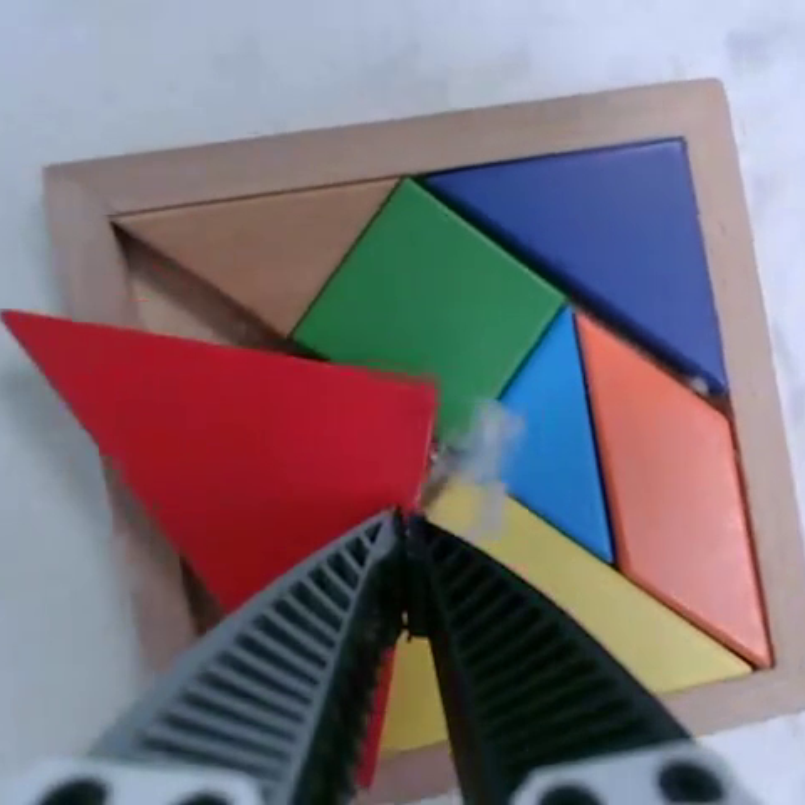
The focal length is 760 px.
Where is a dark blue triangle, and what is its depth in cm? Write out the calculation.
Pixel: (599, 217)
Edges: (567, 292), (681, 139)
Size in the image = sqrt((681 - 567)**2 + (292 - 139)**2) = 191 px
Actual size ~ 3.0 cm
Depth = focal length * actual size / size in the image = 760 * 3.0 / 191 = 11.9 cm
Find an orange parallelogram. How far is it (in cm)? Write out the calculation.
Pixel: (676, 485)
Edges: (607, 501), (741, 478)
Size in the image = sqrt((741 - 607)**2 + (501 - 478)**2) = 136 px
Actual size ~ 2.4 cm
Depth = focal length * actual size / size in the image = 760 * 2.4 / 136 = 13.4 cm
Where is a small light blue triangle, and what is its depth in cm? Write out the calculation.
Pixel: (557, 436)
Edges: (510, 446), (592, 432)
Size in the image = sqrt((592 - 510)**2 + (446 - 432)**2) = 83 px
Actual size ~ 1.4 cm
Depth = focal length * actual size / size in the image = 760 * 1.4 / 83 = 12.8 cm
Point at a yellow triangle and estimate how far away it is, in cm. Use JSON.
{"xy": [582, 597], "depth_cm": 13.2}
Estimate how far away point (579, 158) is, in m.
0.12
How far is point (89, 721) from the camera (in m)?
0.13
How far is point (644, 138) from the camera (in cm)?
12.3
